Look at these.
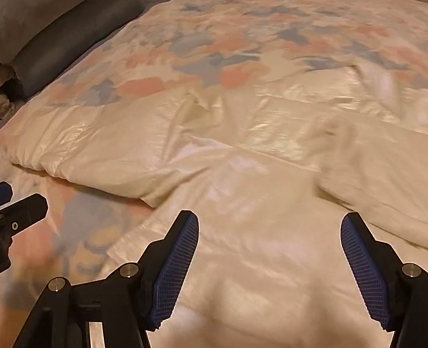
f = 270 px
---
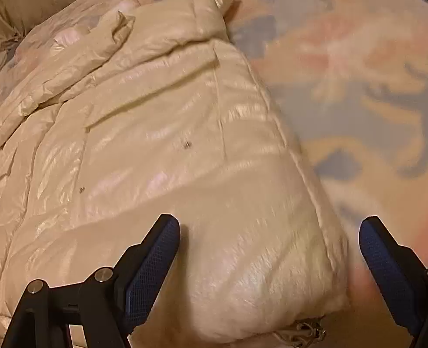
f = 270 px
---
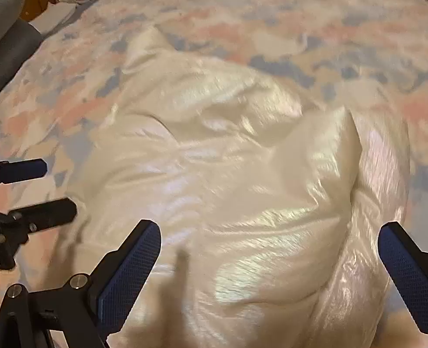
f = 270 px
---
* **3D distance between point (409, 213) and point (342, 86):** 0.266 m
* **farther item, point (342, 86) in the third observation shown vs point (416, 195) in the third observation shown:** point (342, 86) in the third observation shown
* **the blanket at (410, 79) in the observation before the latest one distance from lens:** 0.276 m
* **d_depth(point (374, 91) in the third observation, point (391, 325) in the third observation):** 0.195 m
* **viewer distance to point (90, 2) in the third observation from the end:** 0.827 m
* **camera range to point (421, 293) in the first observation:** 0.053 m
